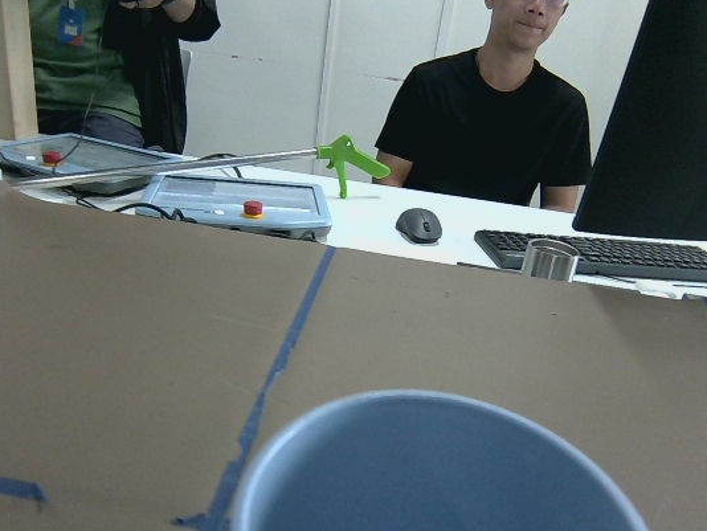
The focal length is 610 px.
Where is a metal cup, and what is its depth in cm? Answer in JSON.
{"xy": [550, 258], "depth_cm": 67.7}
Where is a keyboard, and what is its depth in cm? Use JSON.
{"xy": [605, 256], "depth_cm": 101.0}
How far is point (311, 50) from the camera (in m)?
2.37
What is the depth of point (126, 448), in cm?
33.6
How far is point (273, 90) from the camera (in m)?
2.44
